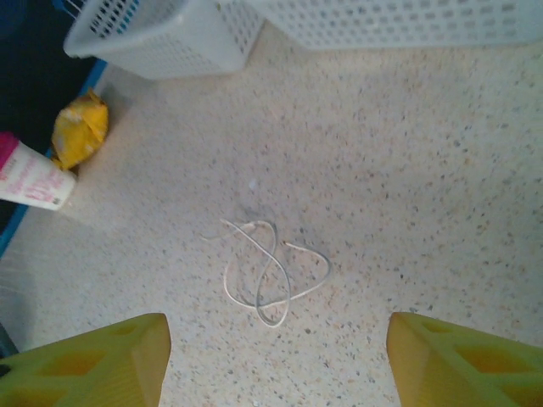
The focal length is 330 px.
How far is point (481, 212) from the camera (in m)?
0.198
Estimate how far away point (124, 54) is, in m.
0.373
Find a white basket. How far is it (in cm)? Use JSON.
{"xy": [155, 38], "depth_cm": 29.3}
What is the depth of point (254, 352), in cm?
24.3
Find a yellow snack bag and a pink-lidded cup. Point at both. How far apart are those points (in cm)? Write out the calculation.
Yellow snack bag: at (80, 131), depth ≈ 46.8 cm
Pink-lidded cup: at (32, 181), depth ≈ 44.5 cm
Difference in the image plane ≈ 9.0 cm
Depth difference = 46.8 - 44.5 = 2.3 cm
Total distance = √(difference in the image plane² + depth difference²) = √(9.0² + 2.3²) = 9.3 cm
